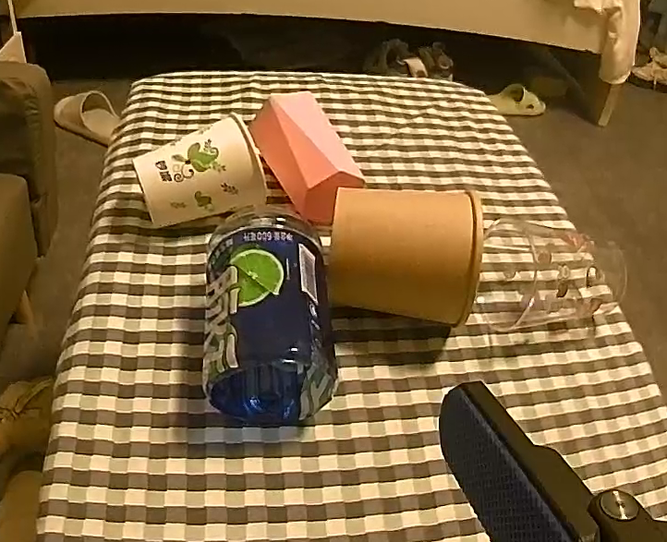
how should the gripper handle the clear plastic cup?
Grip it lightly around the sides, since thin plastic can buckle under a hard squeeze.
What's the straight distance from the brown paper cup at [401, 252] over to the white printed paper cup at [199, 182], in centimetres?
14.3 cm
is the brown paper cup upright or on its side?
It's lying on its side.
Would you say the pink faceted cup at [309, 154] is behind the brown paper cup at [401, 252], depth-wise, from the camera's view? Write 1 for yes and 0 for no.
1
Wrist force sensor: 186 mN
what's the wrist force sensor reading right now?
The wrist force sensor reads 186 mN.
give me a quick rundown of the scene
Several containers are lying on a surface covered with a checked cloth, including paper cups, a clear plastic cup, a pink faceted object and a blue-labelled one with a lime picture. Part of the gripper shows at the lower right. Slippers and furniture are visible on the floor behind.
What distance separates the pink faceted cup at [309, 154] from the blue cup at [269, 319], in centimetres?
16.2 cm
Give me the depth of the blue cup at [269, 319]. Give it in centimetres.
27.6 cm
